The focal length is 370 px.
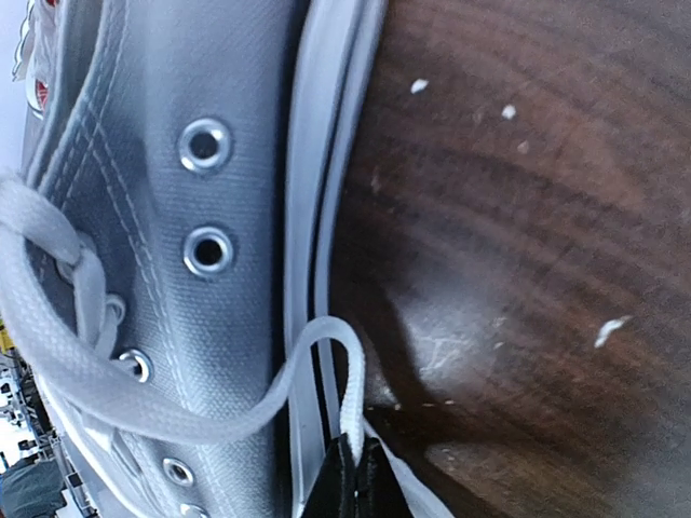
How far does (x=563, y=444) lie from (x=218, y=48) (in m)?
0.112

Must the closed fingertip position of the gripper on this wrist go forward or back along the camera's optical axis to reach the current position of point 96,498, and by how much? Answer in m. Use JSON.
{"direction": "forward", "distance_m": 0.345}

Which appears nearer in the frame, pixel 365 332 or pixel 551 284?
pixel 551 284

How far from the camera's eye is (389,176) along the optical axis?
0.084m

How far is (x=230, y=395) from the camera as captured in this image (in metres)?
0.072

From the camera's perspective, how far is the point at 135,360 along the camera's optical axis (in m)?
0.067

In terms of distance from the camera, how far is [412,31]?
75mm

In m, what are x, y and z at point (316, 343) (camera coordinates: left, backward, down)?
(0.008, -0.088, 0.021)

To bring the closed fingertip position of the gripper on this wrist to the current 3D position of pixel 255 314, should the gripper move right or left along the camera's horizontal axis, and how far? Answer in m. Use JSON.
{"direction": "left", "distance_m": 0.021}

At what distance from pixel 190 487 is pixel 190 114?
9.4 cm

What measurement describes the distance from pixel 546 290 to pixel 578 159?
0.027 meters

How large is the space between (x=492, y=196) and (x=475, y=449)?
0.061 metres

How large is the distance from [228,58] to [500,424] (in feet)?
0.324

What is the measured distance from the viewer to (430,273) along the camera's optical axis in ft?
0.266

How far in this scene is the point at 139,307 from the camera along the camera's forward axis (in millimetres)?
66

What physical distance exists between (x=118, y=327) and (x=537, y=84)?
0.328 ft

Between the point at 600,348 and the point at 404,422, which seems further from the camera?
the point at 404,422

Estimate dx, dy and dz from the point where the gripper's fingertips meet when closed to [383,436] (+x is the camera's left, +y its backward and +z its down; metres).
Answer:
(-0.007, -0.001, -0.005)

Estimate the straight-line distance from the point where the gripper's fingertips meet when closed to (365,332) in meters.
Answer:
0.035

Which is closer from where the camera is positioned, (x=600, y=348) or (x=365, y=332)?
(x=600, y=348)

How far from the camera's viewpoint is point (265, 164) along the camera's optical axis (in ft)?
0.234

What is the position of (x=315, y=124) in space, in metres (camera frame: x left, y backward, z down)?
(0.008, -0.075, -0.028)

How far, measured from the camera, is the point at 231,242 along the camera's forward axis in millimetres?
69

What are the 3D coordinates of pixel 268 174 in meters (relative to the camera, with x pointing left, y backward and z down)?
(0.017, -0.072, -0.017)

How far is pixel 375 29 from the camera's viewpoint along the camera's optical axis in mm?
77
